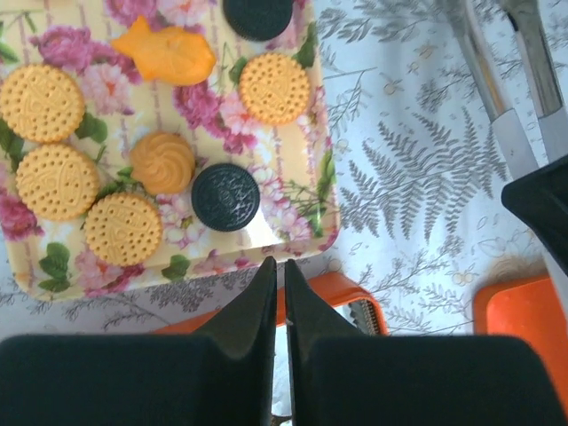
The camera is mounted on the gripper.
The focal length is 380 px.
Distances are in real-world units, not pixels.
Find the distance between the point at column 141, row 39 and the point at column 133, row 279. 0.152 m
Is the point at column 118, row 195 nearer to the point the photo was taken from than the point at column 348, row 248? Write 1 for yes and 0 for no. 1
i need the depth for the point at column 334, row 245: 0.287 m
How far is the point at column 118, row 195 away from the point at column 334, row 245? 0.154 m
